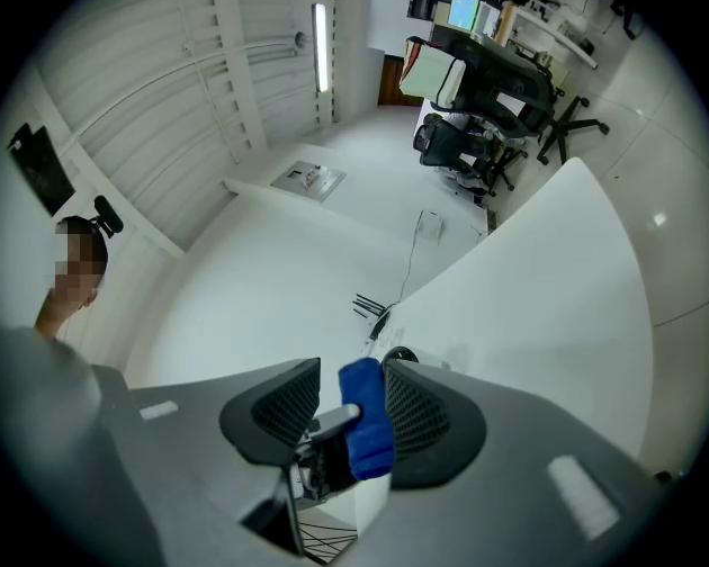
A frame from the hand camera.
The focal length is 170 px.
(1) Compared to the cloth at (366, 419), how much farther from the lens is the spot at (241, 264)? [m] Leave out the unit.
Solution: 1.09
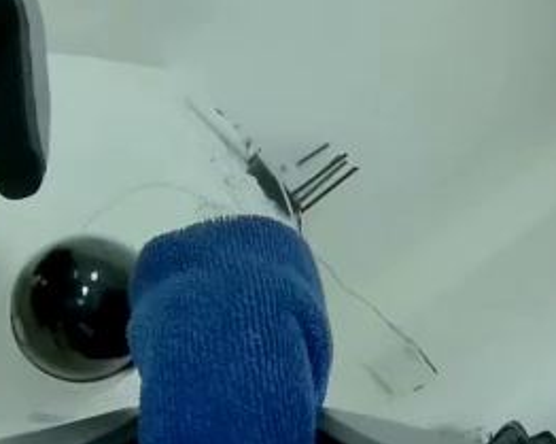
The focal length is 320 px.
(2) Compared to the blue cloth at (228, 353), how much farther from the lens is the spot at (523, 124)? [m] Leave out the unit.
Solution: 0.92
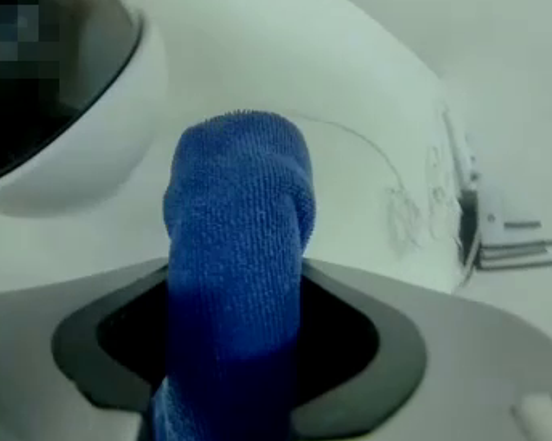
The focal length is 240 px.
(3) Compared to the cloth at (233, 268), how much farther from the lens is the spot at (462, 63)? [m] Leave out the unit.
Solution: 0.50
